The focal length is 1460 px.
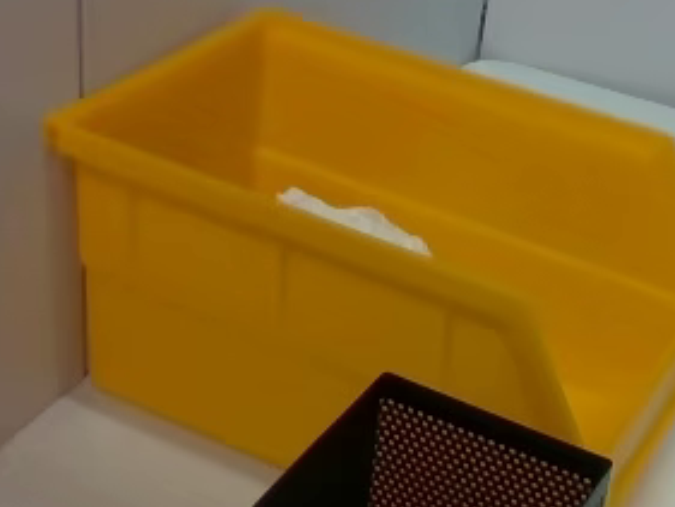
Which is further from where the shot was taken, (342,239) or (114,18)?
(114,18)

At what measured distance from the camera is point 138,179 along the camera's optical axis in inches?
19.60

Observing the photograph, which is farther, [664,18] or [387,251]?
[664,18]

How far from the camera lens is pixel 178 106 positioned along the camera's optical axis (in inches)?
22.15

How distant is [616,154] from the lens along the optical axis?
54.9 centimetres

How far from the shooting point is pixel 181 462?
546 mm

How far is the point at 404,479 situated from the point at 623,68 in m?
0.496

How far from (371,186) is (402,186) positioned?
0.015 metres

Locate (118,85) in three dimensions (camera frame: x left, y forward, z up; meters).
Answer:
(0.078, 0.537, 0.061)

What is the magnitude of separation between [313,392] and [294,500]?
129 millimetres

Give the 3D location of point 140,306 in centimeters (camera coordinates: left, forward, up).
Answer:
(7.1, 53.7, -1.9)

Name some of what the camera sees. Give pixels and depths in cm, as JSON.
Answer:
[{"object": "trash can", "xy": [409, 277], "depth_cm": 45.8}]

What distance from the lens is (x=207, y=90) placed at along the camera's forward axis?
0.577m

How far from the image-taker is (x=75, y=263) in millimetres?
554

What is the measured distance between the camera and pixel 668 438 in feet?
1.908

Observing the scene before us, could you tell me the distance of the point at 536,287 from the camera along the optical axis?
58.3 centimetres

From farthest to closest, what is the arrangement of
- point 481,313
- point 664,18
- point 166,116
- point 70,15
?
point 664,18 → point 166,116 → point 70,15 → point 481,313

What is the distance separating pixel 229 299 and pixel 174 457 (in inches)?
2.97
